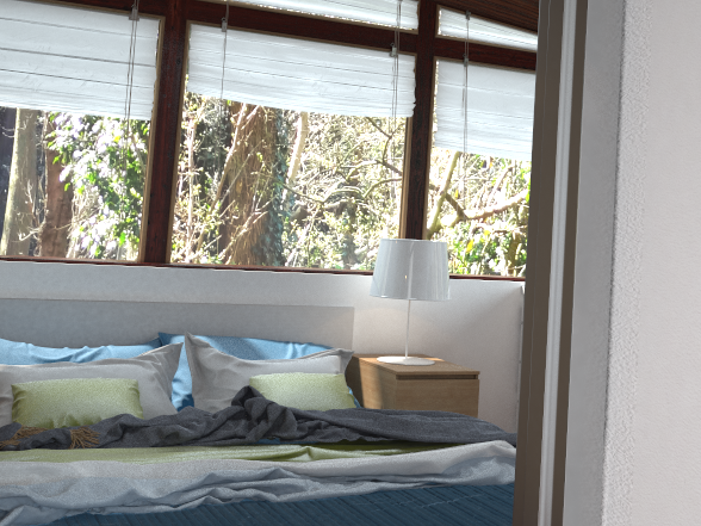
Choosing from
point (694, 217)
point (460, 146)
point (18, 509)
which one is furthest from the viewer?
point (460, 146)

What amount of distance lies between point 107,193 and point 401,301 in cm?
157

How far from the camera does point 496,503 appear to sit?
3.41 metres

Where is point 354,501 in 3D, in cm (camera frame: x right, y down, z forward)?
(2, 73, 336)

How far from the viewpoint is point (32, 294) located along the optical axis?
4767 millimetres

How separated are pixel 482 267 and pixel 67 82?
2.40m

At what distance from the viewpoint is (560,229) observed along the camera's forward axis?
109 cm

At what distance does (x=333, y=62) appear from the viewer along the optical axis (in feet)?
17.6

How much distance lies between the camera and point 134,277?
4.93 m

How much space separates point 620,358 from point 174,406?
147 inches

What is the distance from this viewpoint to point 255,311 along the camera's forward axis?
5.12 meters

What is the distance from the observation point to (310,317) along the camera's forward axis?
5.23m

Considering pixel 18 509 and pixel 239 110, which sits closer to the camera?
pixel 18 509

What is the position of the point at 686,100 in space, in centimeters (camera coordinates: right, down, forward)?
(33, -16, 99)

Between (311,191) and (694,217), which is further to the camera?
(311,191)

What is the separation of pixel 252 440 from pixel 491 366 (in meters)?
2.23

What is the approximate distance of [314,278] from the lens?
207 inches

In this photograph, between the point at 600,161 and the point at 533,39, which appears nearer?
the point at 600,161

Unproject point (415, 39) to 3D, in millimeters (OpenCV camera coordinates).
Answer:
(350, -1208, 5547)

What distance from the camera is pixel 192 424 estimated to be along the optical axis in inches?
148

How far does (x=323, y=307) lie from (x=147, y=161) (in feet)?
3.66

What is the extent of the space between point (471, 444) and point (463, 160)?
226 centimetres

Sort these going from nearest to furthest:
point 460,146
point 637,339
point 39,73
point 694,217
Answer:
1. point 694,217
2. point 637,339
3. point 39,73
4. point 460,146
